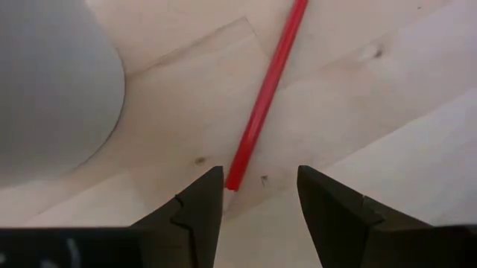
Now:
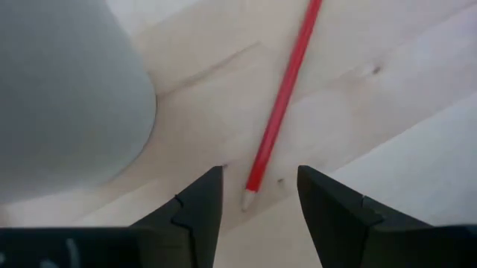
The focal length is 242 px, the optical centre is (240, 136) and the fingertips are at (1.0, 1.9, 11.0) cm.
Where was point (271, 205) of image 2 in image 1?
[255, 205]
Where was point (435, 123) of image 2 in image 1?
[441, 116]
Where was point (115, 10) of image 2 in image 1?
out of view
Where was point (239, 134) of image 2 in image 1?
[220, 123]
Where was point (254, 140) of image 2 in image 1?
[236, 130]
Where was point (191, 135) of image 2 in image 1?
[165, 123]
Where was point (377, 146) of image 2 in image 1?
[376, 140]
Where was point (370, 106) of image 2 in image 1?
[369, 95]
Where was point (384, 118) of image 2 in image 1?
[385, 109]
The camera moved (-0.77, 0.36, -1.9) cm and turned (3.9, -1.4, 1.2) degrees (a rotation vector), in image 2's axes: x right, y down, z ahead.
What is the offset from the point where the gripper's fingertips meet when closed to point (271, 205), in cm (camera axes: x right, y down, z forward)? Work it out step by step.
Same point in image 1: (255, 205)
Lens distortion: small
Corrected for the turn = (255, 205) rotated by (-3.9, 1.4, -1.2) degrees = (263, 223)
Parallax in y = 223 − 205 = 18 px
Pixels from centre = 223 − 136 = 87 px
Depth = (focal length × move down − pixels from centre × move ahead) ÷ parallax = (242 × 0.36 − 87 × (-1.9)) ÷ 18 = (87.12 − (-165.3)) ÷ 18 = 252.42 ÷ 18 = 14.0 cm
Right of the camera = (x − centre x) × depth ÷ focal length = (271 − 240) × 14.0 ÷ 242 = 1.8 cm
Down from the camera = (y − centre y) × depth ÷ focal length = (205 − 136) × 14.0 ÷ 242 = 4.0 cm
Offset = (right, down, depth) − fingertips = (1.8, 4.0, 14.0) − (1.0, 1.9, 11.0) = (0.8, 2.1, 3.0) cm
Would closing now pinch that exact spot? no
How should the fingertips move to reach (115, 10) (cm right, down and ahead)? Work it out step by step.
Same point in image 1: out of view, so can't triangulate
Depth ≈ 17.7 cm
Right of the camera ≈ -9.3 cm
Down from the camera ≈ -9.3 cm
Offset = (right, down, depth) − fingertips = (-9.3, -9.3, 17.7) − (1.0, 1.9, 11.0) = (-10.3, -11.2, 6.7) cm
Would closing now pinch that exact spot? no
